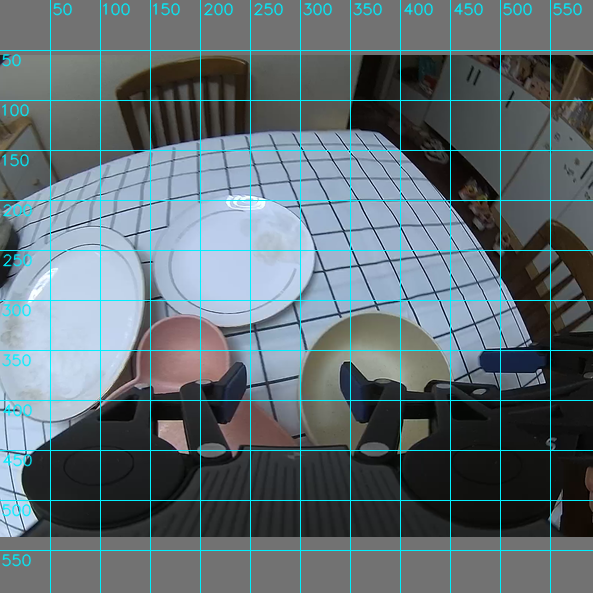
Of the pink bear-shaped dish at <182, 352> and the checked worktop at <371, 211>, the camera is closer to the pink bear-shaped dish.
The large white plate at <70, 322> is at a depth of 21.8 cm.
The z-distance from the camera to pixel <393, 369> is 20.2 cm.
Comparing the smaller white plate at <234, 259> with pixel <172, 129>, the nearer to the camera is the smaller white plate at <234, 259>.
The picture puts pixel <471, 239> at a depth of 32.9 cm.
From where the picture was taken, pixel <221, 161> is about 34.7 cm away.
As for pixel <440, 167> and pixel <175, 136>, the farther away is pixel <440, 167>.
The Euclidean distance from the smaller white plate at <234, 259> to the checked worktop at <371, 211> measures 18.0 cm.
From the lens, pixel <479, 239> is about 143.8 cm away.
